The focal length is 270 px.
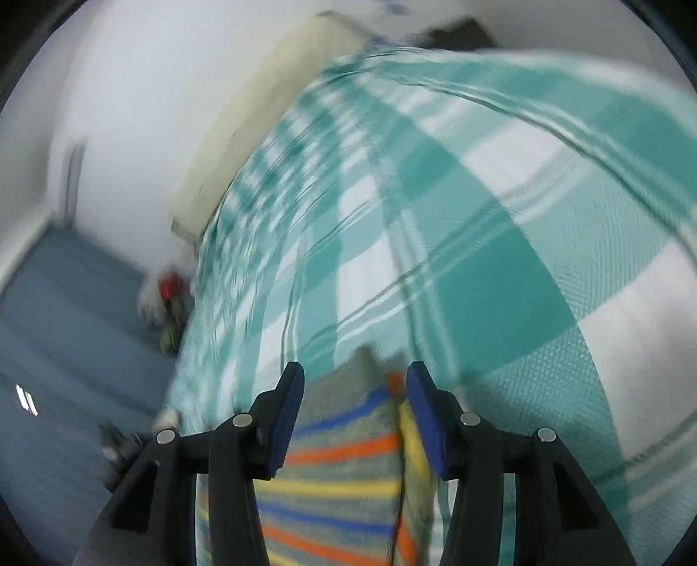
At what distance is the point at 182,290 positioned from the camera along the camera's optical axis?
2.05 meters

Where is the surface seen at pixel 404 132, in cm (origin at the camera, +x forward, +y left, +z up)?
(32.1, -7.4, 23.3)

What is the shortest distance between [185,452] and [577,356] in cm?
14.9

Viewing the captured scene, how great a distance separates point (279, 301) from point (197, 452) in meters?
0.31

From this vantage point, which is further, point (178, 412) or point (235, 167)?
point (235, 167)

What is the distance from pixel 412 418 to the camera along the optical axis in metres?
0.13

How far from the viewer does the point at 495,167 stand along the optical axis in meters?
0.16

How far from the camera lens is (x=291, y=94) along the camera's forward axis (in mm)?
1003

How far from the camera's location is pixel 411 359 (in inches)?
6.01

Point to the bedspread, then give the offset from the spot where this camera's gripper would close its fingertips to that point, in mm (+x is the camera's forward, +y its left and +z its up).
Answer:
(479,244), offset (17, -75, 69)

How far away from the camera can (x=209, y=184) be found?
1.34 m

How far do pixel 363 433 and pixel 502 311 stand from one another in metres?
0.10

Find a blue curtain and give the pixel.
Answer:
(65, 348)

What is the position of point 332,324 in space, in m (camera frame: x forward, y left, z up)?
(0.238, 0.018, -0.024)

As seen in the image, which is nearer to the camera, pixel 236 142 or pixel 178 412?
pixel 178 412

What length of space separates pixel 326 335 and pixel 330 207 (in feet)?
0.80

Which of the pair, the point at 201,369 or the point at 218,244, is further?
the point at 218,244

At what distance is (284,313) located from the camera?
0.34 m

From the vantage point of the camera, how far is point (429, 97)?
1.048ft
